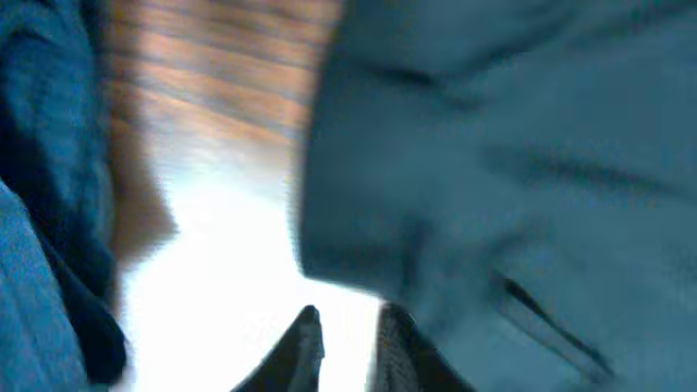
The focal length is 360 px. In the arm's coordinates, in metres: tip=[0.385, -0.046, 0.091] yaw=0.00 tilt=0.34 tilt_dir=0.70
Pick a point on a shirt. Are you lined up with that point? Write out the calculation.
Shirt: at (512, 162)
Spot straight below the gripper: (299, 214)
Gap right in the picture ≈ 0.130 m
Gap up in the picture ≈ 0.025 m
Picture right, in the arm's axes = (cos(yaw), sin(yaw)) = (cos(0.00), sin(0.00)) = (1.000, 0.000)
Picture up, in the arm's axes = (-sin(yaw), cos(yaw)) = (0.000, 1.000)
Move = gap right × picture right + gap up × picture up = 0.130 × (1.000, 0.000) + 0.025 × (0.000, 1.000) = (0.130, 0.025) m
Goal = tip + move = (0.385, -0.046) + (0.130, 0.025) = (0.515, -0.021) m
Length of the move = √(0.130² + 0.025²) = 0.132 m
Lined up (within 0.02 m)? 0.132 ≥ 0.02, so no
